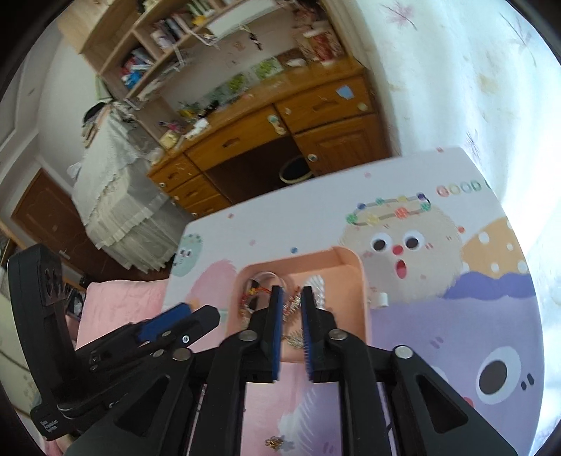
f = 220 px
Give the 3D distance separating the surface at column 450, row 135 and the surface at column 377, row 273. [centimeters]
33.0
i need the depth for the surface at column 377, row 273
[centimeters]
25.3
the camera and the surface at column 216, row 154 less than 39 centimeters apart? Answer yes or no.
No.
